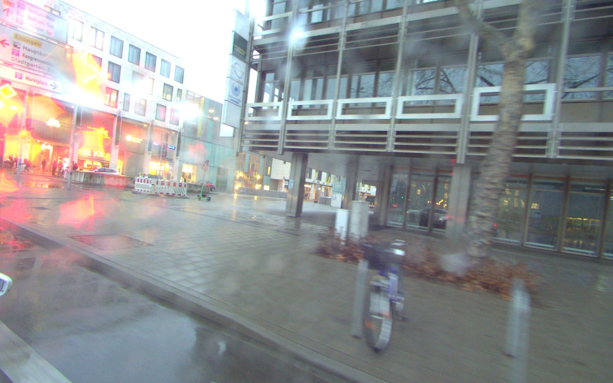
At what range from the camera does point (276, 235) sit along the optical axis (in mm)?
9626

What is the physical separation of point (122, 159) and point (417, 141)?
5306 cm

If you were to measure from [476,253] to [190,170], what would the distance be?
765 inches

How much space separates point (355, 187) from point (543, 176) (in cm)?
1123

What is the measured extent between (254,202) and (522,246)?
2228cm

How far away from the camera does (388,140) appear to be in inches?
480

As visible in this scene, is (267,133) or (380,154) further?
(267,133)

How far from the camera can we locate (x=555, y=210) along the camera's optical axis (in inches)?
1053

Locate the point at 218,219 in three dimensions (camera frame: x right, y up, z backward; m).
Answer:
(-3.37, -0.70, -11.91)

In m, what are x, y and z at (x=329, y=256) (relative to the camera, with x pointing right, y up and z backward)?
(0.52, -1.27, -7.36)

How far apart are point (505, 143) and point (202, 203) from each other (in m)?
15.9

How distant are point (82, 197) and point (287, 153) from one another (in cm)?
987

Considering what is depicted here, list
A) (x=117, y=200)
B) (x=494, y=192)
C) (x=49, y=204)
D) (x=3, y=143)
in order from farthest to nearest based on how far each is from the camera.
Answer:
(x=3, y=143) > (x=117, y=200) > (x=49, y=204) > (x=494, y=192)

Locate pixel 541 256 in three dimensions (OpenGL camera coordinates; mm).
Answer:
(8385, -1943, -11323)

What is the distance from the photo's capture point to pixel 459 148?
11.8 meters

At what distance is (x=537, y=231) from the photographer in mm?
27275

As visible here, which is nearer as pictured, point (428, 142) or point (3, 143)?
point (428, 142)

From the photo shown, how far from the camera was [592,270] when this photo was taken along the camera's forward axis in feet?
31.9

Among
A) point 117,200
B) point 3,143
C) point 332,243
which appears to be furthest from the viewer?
point 3,143

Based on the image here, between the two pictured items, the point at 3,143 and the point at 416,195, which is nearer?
the point at 416,195

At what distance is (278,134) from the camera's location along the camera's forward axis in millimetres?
14553

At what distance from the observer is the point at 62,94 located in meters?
12.1

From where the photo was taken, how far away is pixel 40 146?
46774mm
